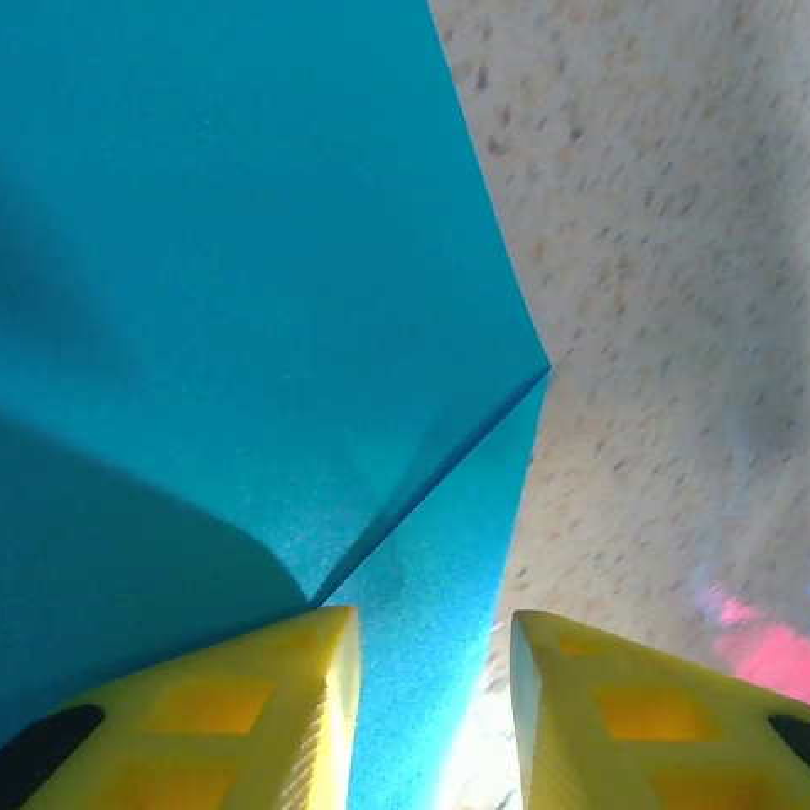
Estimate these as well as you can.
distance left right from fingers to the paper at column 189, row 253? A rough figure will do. Left 28 mm
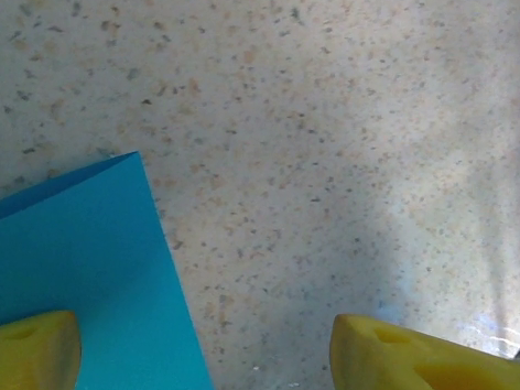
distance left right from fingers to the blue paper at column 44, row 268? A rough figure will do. Left 36 mm
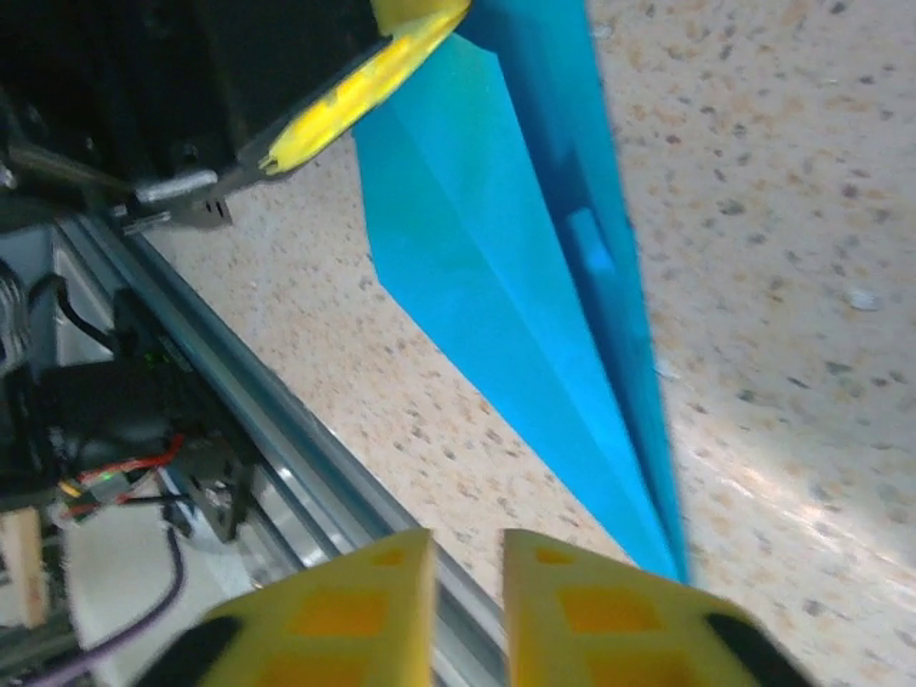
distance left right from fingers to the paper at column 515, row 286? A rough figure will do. Right 14 mm
